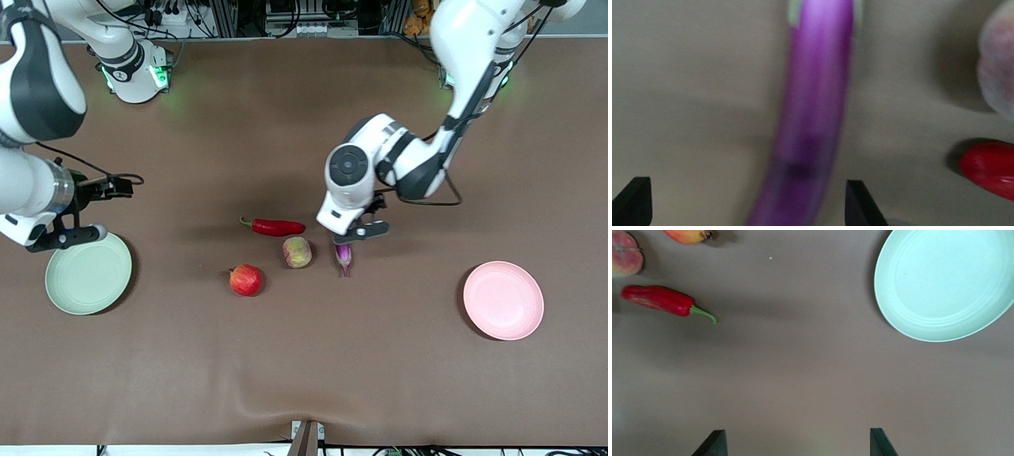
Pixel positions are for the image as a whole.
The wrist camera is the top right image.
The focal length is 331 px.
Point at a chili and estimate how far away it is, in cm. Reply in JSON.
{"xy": [1004, 172], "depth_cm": 19.3}
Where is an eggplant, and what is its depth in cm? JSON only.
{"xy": [819, 87], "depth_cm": 17.8}
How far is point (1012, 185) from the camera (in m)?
0.191
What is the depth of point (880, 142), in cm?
21.8
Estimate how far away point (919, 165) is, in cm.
21.8
